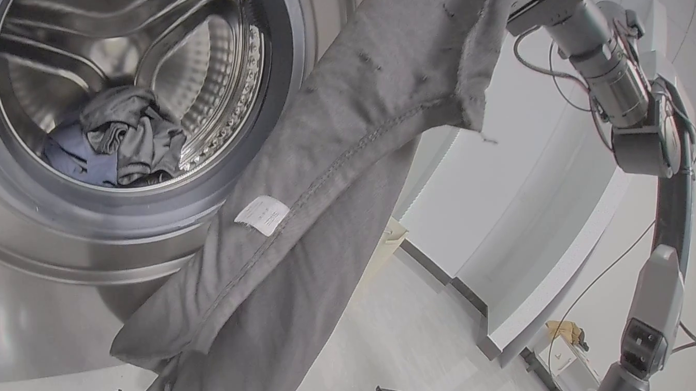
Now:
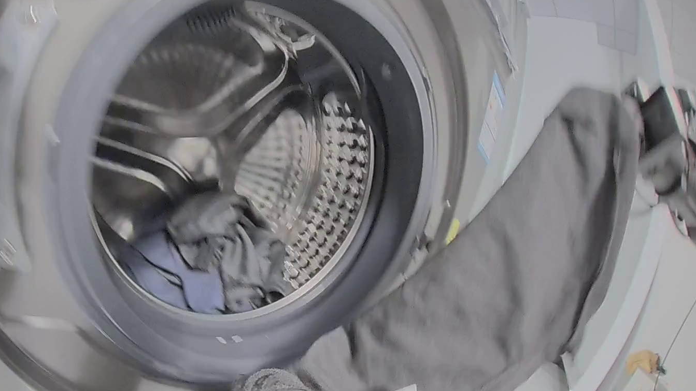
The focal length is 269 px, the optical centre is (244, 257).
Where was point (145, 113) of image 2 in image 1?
[67, 16]
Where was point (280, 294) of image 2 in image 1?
[169, 174]
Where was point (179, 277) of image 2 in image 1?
[86, 162]
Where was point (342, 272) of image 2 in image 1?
[227, 159]
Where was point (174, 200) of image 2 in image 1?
[91, 95]
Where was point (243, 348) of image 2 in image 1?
[125, 214]
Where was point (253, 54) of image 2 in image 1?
out of view
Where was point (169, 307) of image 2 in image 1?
[62, 176]
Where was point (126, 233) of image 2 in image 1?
[48, 127]
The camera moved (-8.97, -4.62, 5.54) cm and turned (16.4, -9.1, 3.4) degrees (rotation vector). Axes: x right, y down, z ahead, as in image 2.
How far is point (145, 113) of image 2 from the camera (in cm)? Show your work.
In image 1: (67, 16)
Lens distortion: too large to triangulate
Depth ≈ 35.8 cm
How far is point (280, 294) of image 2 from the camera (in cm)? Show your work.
In image 1: (169, 174)
Lens distortion: small
Corrected for the turn = (169, 174) rotated by (-16.4, 9.1, -3.4) degrees = (214, 258)
Parallax in x = 214 - 280 = -66 px
Pixels from centre = 214 - 244 = -30 px
Depth = (focal length × move right - pixels from centre × move ahead) / parallax = (269 × (-8.97) - (-30) × 5.54) / (-66) = (-2412.93 - (-166.2)) / (-66) = -2246.73 / (-66) = 34.0 cm
